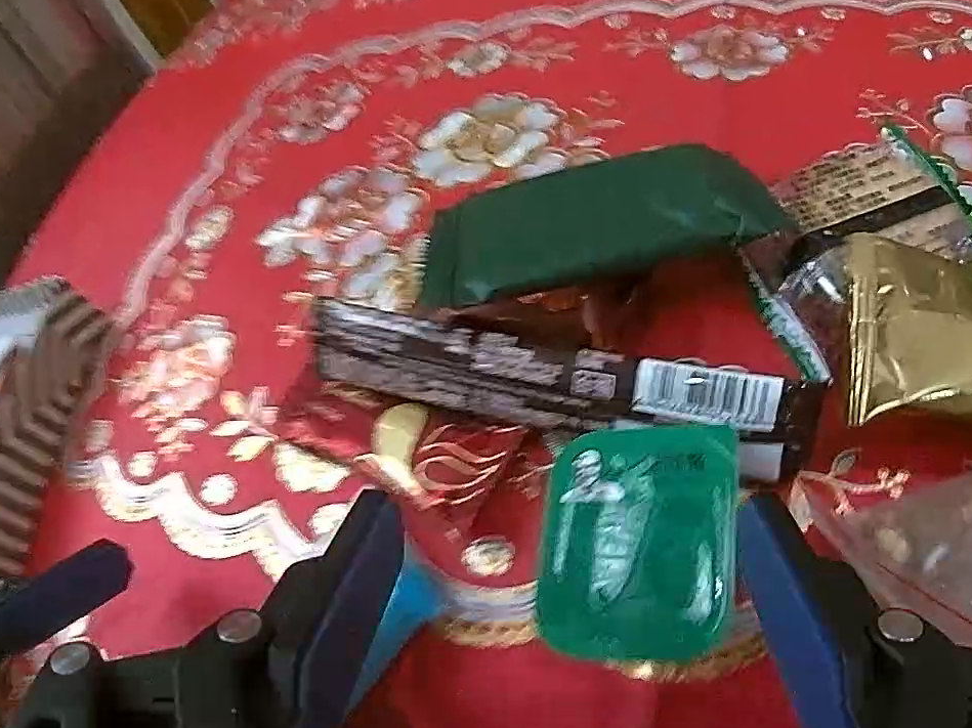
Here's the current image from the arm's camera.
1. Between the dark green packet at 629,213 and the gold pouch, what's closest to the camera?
The gold pouch.
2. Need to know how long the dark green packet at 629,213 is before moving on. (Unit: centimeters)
9.3 cm.
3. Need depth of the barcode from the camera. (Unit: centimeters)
13.9 cm.
